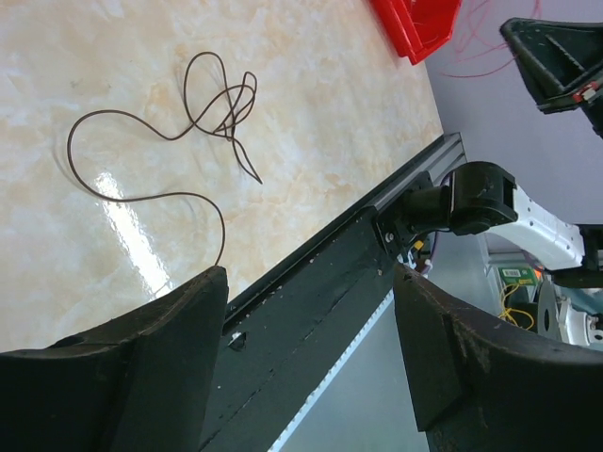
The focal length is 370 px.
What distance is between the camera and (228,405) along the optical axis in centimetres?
30.5

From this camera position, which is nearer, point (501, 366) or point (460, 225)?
point (501, 366)

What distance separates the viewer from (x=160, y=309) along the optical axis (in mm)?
96

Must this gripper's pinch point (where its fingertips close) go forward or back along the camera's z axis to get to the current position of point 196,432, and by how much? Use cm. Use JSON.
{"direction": "back", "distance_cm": 3.9}

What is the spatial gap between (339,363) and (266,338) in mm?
116

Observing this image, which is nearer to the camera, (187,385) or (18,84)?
(187,385)

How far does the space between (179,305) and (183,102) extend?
249 millimetres

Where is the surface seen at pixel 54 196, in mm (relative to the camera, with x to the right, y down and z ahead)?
(-160, -19, 230)

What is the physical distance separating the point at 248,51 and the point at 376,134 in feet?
0.77

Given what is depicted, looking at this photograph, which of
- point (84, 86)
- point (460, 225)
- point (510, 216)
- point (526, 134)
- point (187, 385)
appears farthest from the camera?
point (526, 134)

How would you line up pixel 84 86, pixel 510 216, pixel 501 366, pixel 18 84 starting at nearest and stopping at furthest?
pixel 501 366, pixel 18 84, pixel 84 86, pixel 510 216

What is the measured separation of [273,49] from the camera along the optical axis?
1.274ft

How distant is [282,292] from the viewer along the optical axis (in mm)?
365

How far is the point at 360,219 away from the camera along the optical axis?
0.47 m

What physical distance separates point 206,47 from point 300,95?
0.395ft

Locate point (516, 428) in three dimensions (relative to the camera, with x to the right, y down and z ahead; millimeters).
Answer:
(36, 35, 62)

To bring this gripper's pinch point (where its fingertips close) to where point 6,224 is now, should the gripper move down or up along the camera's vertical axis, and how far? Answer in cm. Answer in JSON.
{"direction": "up", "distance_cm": 2.0}

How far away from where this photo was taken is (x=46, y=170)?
0.750ft

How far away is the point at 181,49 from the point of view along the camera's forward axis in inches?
12.04

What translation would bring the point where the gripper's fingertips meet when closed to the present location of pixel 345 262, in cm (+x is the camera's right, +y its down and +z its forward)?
(4.6, 2.4, 29.3)

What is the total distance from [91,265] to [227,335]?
0.12 meters

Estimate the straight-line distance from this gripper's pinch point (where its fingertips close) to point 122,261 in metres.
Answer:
0.17

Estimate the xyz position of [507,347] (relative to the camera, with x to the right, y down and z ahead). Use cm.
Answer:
(3.8, 2.2, 6.8)

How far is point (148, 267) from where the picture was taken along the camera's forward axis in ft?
0.89

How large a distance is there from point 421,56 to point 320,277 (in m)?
0.40

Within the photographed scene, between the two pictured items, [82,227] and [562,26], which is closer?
[82,227]

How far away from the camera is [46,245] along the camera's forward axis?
22.5cm
